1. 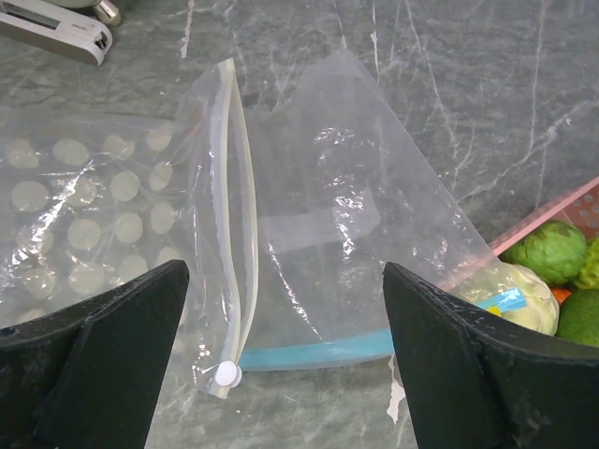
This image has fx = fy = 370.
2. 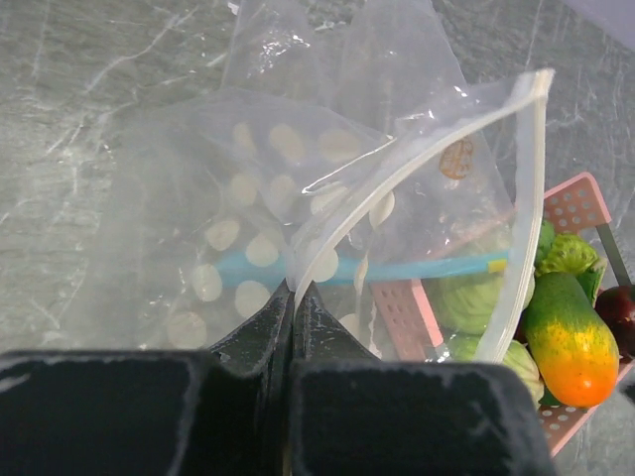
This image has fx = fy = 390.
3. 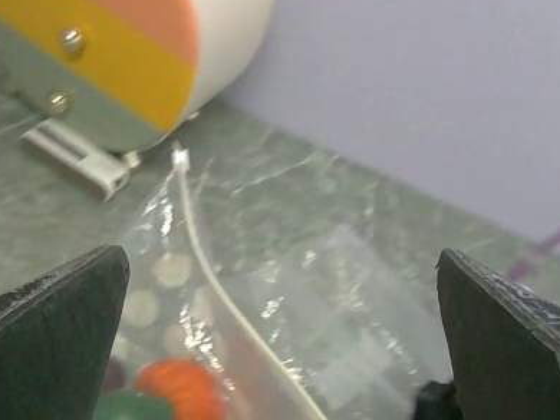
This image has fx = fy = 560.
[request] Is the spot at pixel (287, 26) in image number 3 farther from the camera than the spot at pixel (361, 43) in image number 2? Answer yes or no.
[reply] yes
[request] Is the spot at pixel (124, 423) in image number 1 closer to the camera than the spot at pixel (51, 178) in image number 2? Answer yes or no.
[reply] yes
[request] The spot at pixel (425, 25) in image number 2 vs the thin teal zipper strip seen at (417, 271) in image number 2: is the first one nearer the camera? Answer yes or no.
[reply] no
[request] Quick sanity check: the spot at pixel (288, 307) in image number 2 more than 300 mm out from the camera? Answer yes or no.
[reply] no
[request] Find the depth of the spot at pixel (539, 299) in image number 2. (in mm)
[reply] 350
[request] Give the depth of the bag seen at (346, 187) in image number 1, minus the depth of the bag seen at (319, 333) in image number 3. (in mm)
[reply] -190
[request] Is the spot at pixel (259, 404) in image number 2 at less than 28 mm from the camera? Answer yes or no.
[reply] no
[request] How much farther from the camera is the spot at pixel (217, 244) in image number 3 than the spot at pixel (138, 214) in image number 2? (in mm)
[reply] 305
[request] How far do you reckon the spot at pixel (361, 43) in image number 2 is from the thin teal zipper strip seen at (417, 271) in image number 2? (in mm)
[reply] 269
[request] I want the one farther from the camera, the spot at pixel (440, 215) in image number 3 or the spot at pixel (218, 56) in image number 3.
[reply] spot at pixel (440, 215) in image number 3
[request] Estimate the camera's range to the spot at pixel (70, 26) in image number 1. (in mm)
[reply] 360
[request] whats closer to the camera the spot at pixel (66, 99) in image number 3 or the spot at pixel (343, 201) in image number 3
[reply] spot at pixel (66, 99) in image number 3
